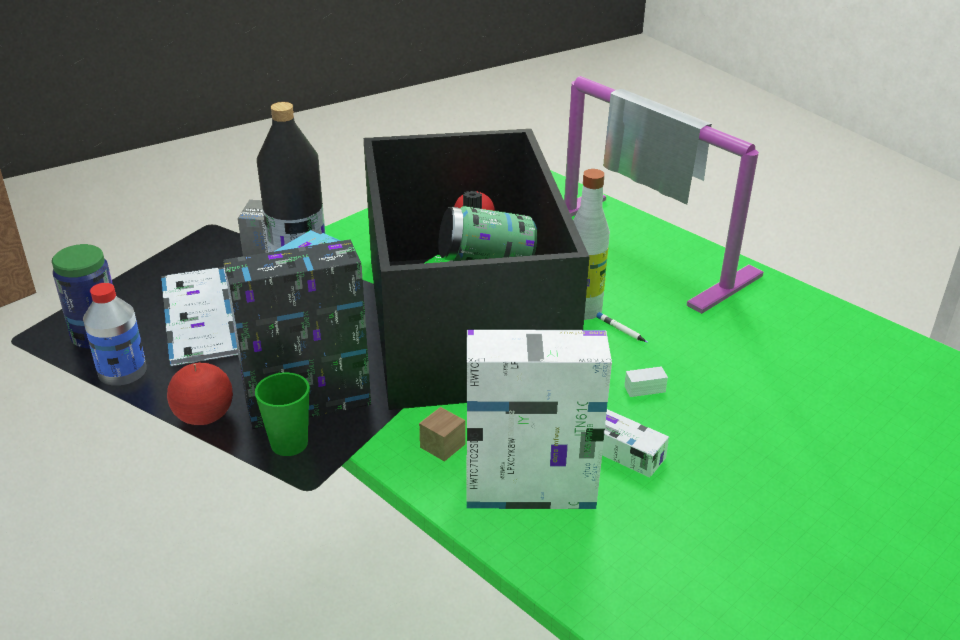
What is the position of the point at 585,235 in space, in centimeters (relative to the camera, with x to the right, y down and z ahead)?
(15.1, -12.1, 145.6)

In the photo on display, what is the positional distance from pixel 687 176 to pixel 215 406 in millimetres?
774

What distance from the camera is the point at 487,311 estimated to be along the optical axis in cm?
129.1

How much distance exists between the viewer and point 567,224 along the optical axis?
4.366 feet

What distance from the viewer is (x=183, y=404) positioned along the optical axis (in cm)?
128.7

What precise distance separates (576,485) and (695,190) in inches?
109.38

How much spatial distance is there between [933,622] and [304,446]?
756mm

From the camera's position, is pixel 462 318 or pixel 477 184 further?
pixel 477 184

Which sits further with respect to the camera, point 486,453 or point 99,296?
point 99,296

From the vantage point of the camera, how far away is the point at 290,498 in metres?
2.477

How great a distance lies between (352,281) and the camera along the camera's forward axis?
49.14 inches

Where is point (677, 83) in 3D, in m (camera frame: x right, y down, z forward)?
(0.903, -1.082, 4.639)

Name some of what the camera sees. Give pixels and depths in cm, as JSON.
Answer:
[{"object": "box", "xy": [302, 323], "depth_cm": 125.9}, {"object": "bottle", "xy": [114, 337], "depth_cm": 135.3}]

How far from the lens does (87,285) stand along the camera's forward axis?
1.400m

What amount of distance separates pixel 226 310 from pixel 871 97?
335.7 cm

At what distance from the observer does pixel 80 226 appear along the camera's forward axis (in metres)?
3.537

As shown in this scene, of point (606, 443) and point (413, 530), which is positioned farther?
point (413, 530)

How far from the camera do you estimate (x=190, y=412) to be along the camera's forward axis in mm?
1290
